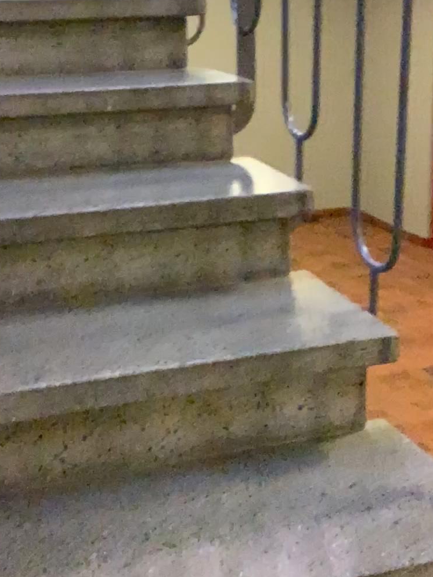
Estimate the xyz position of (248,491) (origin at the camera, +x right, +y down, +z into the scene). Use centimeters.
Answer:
(4, 28, 133)

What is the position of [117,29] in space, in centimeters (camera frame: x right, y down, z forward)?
(-22, -58, 205)

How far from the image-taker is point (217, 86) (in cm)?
185

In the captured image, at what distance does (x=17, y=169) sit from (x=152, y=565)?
908 millimetres

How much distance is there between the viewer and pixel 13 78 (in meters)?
1.96

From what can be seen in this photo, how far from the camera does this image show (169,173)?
178 cm

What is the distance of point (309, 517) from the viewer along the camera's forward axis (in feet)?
4.14

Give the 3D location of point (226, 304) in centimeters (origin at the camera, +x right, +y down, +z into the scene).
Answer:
(2, 3, 157)

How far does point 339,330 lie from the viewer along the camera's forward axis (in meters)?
1.44

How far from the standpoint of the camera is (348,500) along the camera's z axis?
1304mm

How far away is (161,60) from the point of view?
6.73 ft

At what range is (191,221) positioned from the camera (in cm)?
162

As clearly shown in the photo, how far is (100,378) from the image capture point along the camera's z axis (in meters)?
1.31
